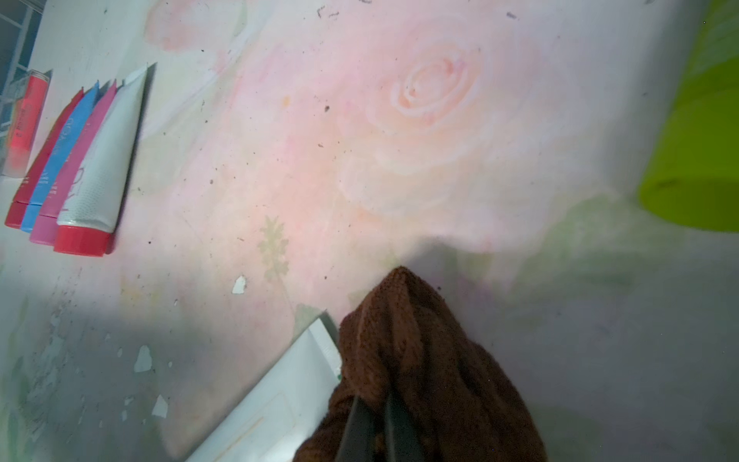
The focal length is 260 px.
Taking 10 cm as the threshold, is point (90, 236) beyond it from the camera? Yes.
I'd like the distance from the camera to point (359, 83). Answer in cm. About 13.9 cm from the camera.
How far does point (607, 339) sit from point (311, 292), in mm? I'd say 116 mm.
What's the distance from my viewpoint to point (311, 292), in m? 0.131 m, roughly.
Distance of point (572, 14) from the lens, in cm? About 10.1 cm.
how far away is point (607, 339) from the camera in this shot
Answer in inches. Roughly 3.2 in from the viewpoint.
